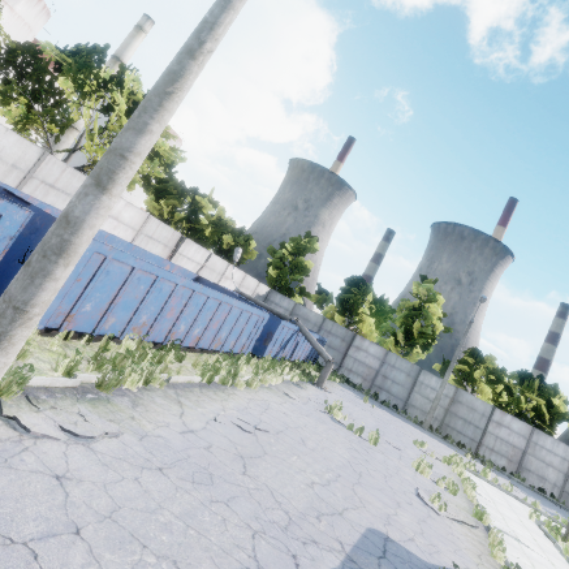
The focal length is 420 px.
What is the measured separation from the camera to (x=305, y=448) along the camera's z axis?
1144 centimetres

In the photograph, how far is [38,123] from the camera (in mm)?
20425

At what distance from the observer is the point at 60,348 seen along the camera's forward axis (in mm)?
9638

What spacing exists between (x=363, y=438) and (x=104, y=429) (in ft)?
37.3

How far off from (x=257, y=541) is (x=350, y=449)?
8.07m

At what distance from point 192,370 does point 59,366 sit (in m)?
5.27

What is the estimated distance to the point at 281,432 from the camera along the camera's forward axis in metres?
11.7

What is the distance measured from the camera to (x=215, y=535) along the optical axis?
5.90m

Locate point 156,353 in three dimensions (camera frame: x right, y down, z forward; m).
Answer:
(-3.32, 1.76, 12.03)

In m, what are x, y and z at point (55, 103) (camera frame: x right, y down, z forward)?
(-10.14, -8.23, 19.29)

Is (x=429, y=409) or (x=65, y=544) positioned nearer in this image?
(x=65, y=544)

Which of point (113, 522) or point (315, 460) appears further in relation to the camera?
point (315, 460)

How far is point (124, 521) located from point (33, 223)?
6833 millimetres

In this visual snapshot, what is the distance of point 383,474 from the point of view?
12807 mm

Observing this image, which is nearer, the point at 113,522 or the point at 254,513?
the point at 113,522

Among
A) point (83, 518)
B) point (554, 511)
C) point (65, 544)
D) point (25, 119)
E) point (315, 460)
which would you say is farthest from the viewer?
point (554, 511)

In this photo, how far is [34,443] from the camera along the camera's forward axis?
5.95 m

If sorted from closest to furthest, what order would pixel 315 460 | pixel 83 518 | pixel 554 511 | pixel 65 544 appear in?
pixel 65 544
pixel 83 518
pixel 315 460
pixel 554 511

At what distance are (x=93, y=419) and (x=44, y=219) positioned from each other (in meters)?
4.70

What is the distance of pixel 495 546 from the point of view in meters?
10.5

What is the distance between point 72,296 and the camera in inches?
382

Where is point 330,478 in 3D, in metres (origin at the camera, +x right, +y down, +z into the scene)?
(1.14, 4.40, 10.15)

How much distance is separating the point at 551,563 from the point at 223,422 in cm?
1104
